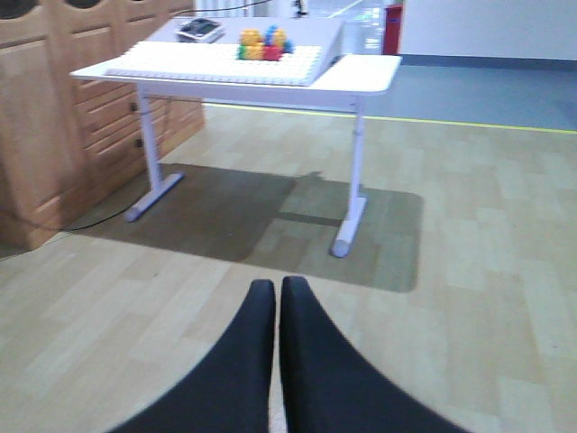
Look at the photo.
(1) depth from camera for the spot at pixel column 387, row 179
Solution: 2.28 meters
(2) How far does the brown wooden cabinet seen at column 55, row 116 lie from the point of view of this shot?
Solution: 1.79 meters
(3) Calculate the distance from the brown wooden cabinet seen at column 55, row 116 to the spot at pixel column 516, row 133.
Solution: 2.58 meters
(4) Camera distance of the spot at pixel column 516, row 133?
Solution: 2.80 meters
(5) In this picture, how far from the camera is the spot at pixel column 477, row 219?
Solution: 1.91 meters
